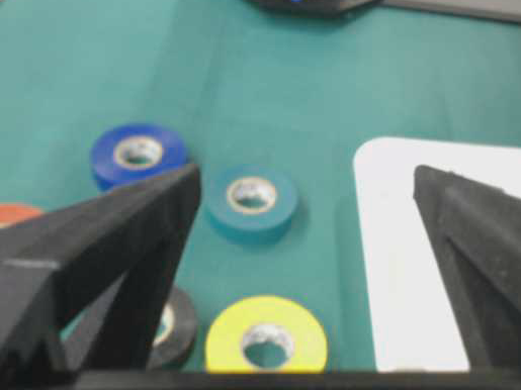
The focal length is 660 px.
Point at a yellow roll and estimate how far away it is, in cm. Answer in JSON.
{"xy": [264, 318], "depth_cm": 42.2}
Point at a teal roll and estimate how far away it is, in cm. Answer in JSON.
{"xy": [253, 200], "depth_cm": 52.0}
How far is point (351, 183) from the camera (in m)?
0.556
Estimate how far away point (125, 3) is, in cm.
72.1
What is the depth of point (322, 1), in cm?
74.8
